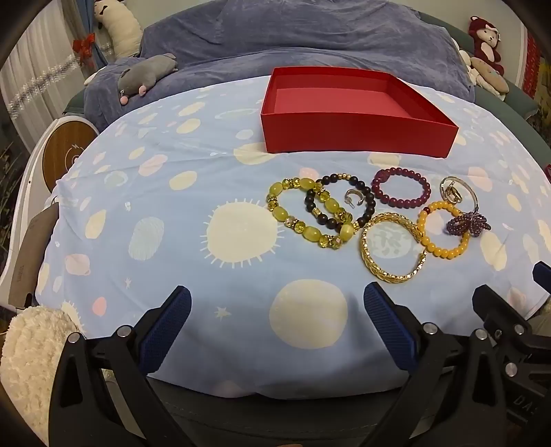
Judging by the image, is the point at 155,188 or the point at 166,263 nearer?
the point at 166,263

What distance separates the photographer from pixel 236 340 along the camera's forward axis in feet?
0.397

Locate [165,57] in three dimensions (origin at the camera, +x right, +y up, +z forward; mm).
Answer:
(-687, 1032, 878)

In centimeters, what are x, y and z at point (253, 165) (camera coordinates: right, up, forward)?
(-2.4, 6.2, 22.1)

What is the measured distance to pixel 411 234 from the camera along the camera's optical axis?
152 mm

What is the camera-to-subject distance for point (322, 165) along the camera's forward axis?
21.1 cm

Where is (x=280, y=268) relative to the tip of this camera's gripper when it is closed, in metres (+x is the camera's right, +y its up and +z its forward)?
(0.004, 0.002, 0.018)

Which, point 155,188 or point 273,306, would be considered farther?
point 155,188

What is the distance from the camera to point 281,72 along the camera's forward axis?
337 mm

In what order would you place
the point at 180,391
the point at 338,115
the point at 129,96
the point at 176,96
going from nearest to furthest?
the point at 180,391 < the point at 338,115 < the point at 176,96 < the point at 129,96

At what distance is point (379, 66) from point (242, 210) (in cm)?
104.1

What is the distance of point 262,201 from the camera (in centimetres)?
18.9

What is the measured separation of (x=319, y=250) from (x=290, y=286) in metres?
0.035

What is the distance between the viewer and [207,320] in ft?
0.425

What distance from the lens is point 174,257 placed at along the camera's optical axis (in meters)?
0.162

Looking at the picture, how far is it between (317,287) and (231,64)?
1.105 metres

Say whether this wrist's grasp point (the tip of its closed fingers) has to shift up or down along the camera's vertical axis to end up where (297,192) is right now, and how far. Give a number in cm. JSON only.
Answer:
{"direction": "up", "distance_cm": 6.3}

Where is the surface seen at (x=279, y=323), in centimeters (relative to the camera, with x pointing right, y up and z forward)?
(0.2, -6.4, 12.6)

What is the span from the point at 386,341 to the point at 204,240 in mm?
151

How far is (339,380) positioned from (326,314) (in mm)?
46

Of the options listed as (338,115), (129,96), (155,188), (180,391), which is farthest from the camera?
(129,96)

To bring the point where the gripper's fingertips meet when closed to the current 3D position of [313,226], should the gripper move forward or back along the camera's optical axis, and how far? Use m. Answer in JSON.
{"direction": "forward", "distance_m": 0.038}

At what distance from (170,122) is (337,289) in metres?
0.401

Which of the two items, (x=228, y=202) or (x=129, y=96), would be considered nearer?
(x=228, y=202)

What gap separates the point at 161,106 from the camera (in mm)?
430

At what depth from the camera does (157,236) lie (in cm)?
17.7

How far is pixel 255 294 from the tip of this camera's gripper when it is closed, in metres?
0.022
